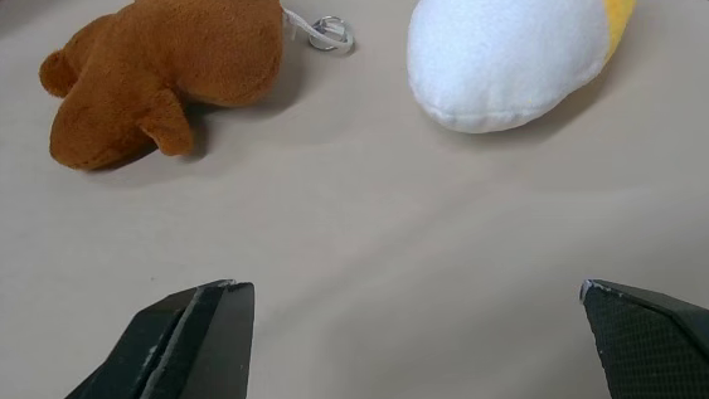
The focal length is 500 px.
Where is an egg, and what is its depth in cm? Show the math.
Location: (515, 32)
Edge pixels: (407, 37), (621, 37)
Size in the image = 621 - 407 = 214 px
True size ≈ 6.8 cm
Distance = focal length * true size / size in the image = 500 * 6.8 / 214 = 15.9 cm
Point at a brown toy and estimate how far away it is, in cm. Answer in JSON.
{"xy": [163, 59], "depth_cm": 18.1}
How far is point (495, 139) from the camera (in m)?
0.18
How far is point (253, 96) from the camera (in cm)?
18.6
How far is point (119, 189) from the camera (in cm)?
20.0
